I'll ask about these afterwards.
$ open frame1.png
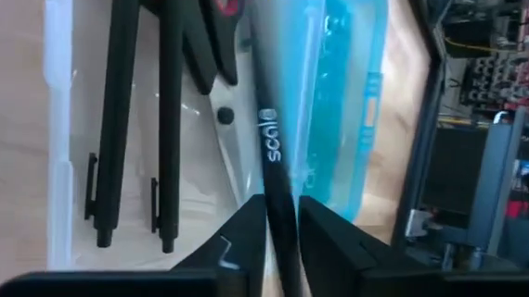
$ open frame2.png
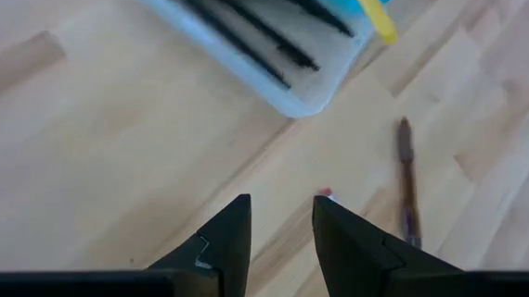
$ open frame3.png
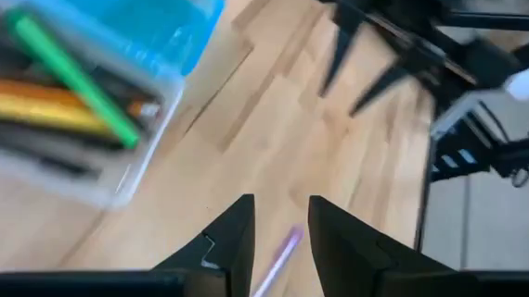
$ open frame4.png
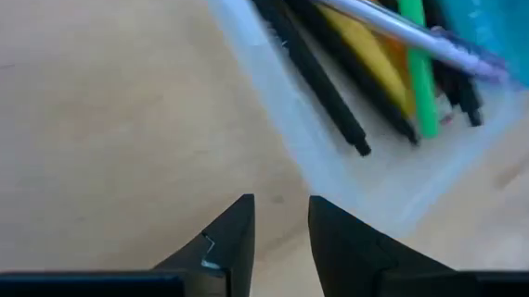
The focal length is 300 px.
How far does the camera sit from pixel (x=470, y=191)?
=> ~22.1 centimeters
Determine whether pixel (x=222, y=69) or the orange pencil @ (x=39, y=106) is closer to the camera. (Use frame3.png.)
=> The orange pencil @ (x=39, y=106)
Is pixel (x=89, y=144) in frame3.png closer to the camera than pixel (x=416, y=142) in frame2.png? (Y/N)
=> Y
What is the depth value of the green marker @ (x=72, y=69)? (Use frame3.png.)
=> ~23.8 centimeters
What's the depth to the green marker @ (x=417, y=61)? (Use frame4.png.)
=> ~17.3 centimeters
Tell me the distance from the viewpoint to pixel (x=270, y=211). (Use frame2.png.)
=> ~24.0 centimeters
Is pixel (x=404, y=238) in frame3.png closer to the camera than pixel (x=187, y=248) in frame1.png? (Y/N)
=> N
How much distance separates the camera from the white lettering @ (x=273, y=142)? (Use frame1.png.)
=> ~10.3 centimeters
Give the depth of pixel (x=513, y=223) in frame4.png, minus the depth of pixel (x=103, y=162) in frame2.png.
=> 4.0 centimeters
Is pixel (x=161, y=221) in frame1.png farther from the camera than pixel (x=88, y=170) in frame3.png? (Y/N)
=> N
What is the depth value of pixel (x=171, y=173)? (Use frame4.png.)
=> ~12.9 centimeters
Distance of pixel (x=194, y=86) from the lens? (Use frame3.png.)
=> ~33.6 centimeters
